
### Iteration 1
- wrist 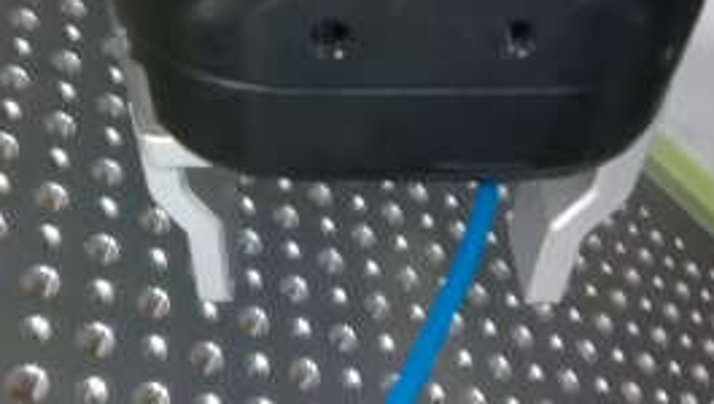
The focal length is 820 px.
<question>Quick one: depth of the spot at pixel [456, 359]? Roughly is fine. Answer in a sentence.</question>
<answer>Seen from the camera, the spot at pixel [456, 359] lies at a depth of 10 inches.</answer>
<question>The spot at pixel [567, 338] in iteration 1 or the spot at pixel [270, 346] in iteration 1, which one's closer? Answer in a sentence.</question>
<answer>For the spot at pixel [270, 346] in iteration 1 versus the spot at pixel [567, 338] in iteration 1, closer to the camera is the spot at pixel [270, 346] in iteration 1.</answer>

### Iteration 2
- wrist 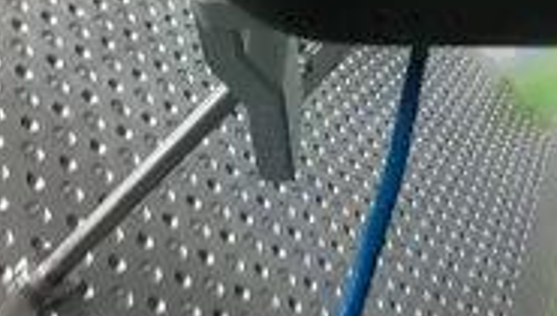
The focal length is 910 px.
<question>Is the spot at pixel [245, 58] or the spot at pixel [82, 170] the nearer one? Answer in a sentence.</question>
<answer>Of the spot at pixel [245, 58] and the spot at pixel [82, 170], the shallower in depth is the spot at pixel [245, 58].</answer>
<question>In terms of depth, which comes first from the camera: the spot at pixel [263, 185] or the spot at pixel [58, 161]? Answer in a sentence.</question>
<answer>Of the two, the spot at pixel [263, 185] and the spot at pixel [58, 161], the one nearest the camera is the spot at pixel [58, 161].</answer>
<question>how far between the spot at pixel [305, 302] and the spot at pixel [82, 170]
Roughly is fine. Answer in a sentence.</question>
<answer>Measured in 3D, the distance from the spot at pixel [305, 302] to the spot at pixel [82, 170] is 4 inches.</answer>
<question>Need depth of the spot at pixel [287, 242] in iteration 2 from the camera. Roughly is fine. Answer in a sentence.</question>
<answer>The distance between the lens and the spot at pixel [287, 242] in iteration 2 is 16 inches.</answer>
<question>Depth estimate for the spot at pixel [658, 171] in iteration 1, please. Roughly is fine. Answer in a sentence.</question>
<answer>From the lens, the spot at pixel [658, 171] in iteration 1 is about 16 inches away.</answer>
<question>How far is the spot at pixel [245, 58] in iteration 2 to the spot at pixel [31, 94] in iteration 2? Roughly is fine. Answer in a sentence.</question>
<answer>The straight-line distance between the spot at pixel [245, 58] in iteration 2 and the spot at pixel [31, 94] in iteration 2 is 9 inches.</answer>
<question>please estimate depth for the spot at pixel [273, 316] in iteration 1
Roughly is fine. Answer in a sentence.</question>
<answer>The z-distance from the camera to the spot at pixel [273, 316] in iteration 1 is 9 inches.</answer>
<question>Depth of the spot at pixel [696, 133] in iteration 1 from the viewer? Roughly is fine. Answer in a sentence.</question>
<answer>The distance from the camera to the spot at pixel [696, 133] in iteration 1 is 19 inches.</answer>
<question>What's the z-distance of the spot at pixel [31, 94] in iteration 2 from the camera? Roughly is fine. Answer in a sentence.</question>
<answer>The spot at pixel [31, 94] in iteration 2 lies at roughly 14 inches from the camera.</answer>
